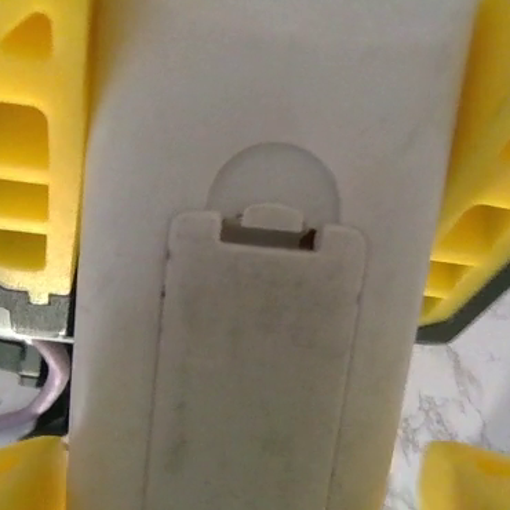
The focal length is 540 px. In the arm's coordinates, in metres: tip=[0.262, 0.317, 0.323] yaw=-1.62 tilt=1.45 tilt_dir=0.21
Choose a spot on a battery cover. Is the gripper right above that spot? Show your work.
Battery cover: at (257, 390)
Where the gripper would land: right of the image
Gap right in the image ≈ 0.027 m, ignoring height (the point only appears left of the landing spot because of the viewpoint)
Gap up in the image ≈ -0.006 m
Image right, in the arm's axes = (cos(yaw), sin(yaw)) = (cos(-1.62), sin(-1.62)) = (-0.049, -0.999)
Image up, in the arm's axes = (-sin(yaw), cos(yaw)) = (0.999, -0.049)
Move = gap right · image right + gap up · image up = 0.027 · (-0.049, -0.999) + (-0.006) · (0.999, -0.049) = (-0.007, -0.027) m
Goal = tip + move = (0.262, 0.317) + (-0.007, -0.027) = (0.255, 0.290) m
Distance to move = √((-0.007)² + (-0.027)²) = 0.028 m
Lined up (within 0.02 m)? 0.028 ≥ 0.02, so no
